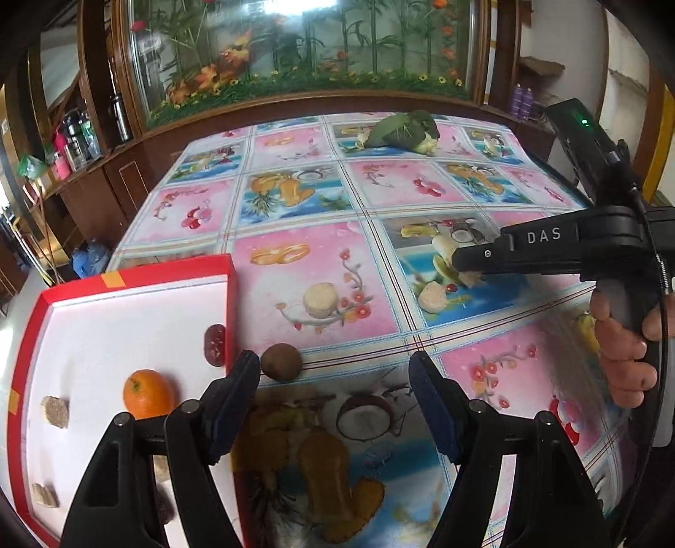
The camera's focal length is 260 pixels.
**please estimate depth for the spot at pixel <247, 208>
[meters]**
0.283 m, roughly.

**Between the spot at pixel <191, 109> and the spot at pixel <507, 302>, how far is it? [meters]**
Roughly 1.383 m in a straight line.

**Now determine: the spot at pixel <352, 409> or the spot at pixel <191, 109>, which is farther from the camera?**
Farther: the spot at pixel <191, 109>

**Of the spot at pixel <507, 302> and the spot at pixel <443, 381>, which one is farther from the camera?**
The spot at pixel <507, 302>, it's more distant.

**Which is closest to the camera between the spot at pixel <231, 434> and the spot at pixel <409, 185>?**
The spot at pixel <231, 434> sits closer.

